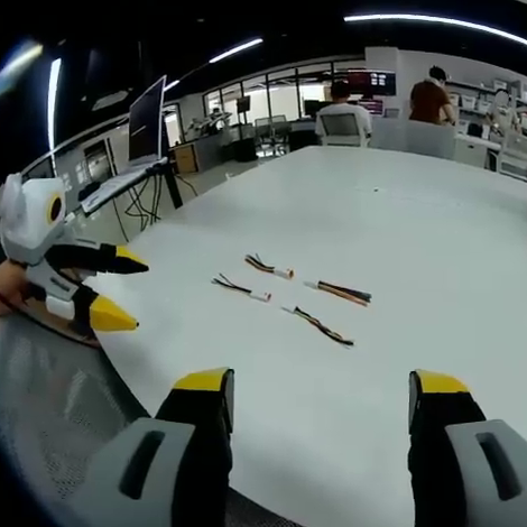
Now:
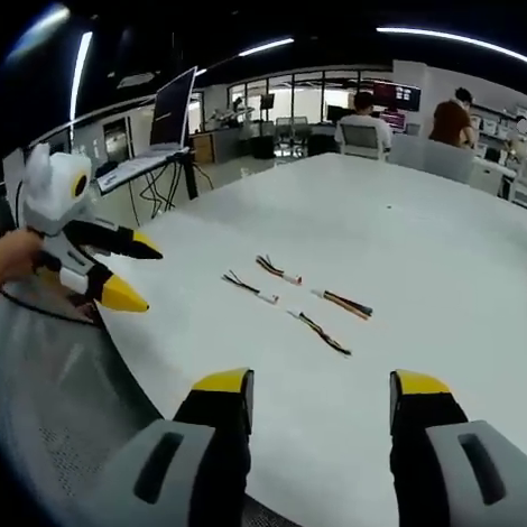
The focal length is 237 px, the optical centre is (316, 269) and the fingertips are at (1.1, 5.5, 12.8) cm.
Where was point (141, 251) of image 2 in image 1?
[127, 266]
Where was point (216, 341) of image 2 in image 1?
[211, 347]
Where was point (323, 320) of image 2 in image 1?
[320, 312]
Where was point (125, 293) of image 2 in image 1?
[112, 313]
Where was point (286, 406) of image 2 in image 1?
[288, 406]
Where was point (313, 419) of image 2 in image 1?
[319, 418]
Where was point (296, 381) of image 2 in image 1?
[297, 379]
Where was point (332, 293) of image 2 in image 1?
[327, 283]
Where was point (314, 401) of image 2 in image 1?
[318, 399]
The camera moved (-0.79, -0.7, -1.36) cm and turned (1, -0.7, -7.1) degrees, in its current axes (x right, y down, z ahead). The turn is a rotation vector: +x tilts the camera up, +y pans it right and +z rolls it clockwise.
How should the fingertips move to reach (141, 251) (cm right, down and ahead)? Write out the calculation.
In image 1: (127, 266)
Lens distortion: too large to triangulate
Depth by eye ≈ 22.9 cm
Right of the camera ≈ -21.1 cm
Down from the camera ≈ -2.1 cm
Offset = (right, down, depth) - fingertips = (-21.1, -2.1, 22.9) - (1.1, 5.5, 12.8) = (-22.2, -7.6, 10.1) cm
If I closed now, would that point be between the fingertips? no
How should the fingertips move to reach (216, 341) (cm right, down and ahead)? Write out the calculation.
In image 1: (211, 347)
Lens distortion: too large to triangulate
Depth by eye ≈ 24.5 cm
Right of the camera ≈ -11.4 cm
Down from the camera ≈ 8.3 cm
Offset = (right, down, depth) - fingertips = (-11.4, 8.3, 24.5) - (1.1, 5.5, 12.8) = (-12.5, 2.8, 11.7) cm
If I closed now, would that point be between the fingertips? no
